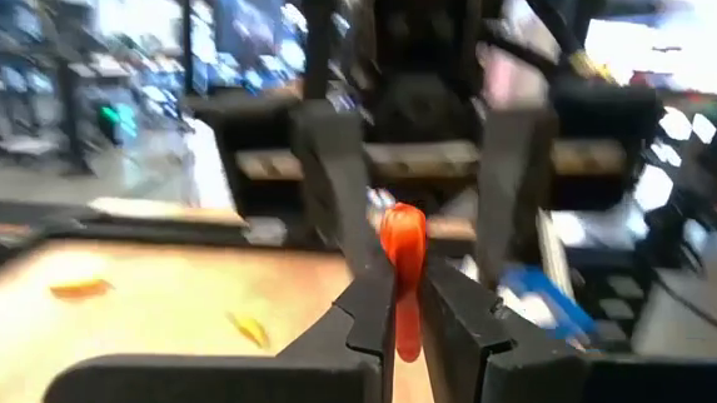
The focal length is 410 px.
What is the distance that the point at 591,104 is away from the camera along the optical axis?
160mm

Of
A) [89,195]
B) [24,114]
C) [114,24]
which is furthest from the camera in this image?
[114,24]

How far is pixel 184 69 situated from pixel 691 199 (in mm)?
1218

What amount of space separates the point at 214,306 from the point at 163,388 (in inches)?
18.82

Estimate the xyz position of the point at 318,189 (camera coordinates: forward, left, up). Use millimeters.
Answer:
(175, 17, 5)

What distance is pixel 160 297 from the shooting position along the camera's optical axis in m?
0.485

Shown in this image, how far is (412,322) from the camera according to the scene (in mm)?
102

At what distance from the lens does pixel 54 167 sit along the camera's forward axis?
3.586 meters

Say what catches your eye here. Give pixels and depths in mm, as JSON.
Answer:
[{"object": "carrot", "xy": [402, 260], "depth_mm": 97}]

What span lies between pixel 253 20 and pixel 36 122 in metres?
3.446

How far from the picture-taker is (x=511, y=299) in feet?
1.558

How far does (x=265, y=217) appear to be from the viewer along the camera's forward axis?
0.670 feet

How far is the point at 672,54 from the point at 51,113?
5722 millimetres

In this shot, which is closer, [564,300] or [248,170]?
[248,170]

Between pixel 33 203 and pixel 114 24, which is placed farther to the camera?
pixel 114 24

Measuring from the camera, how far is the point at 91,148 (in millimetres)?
3859

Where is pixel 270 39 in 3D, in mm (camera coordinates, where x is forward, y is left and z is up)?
(1404, 299, 555)

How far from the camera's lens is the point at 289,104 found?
0.177 meters
